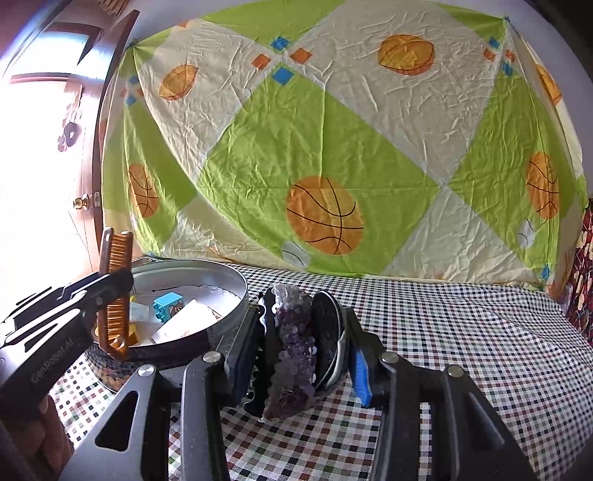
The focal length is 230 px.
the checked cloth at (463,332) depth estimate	10 inches
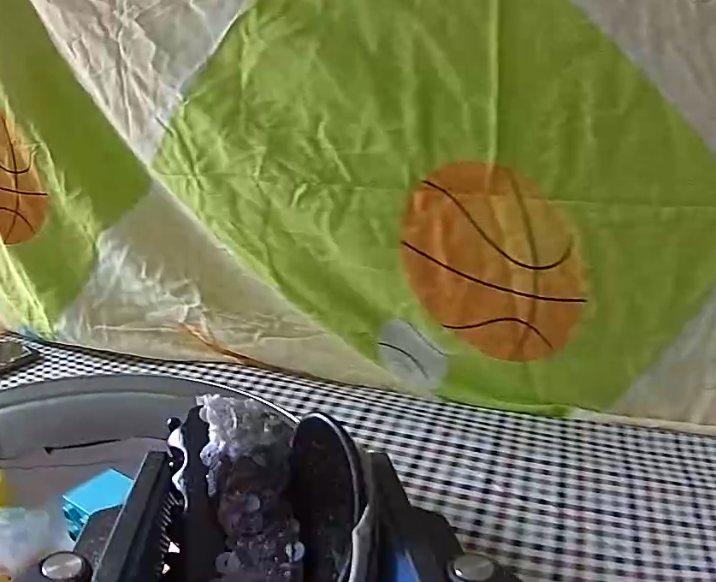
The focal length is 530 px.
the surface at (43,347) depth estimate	21 inches
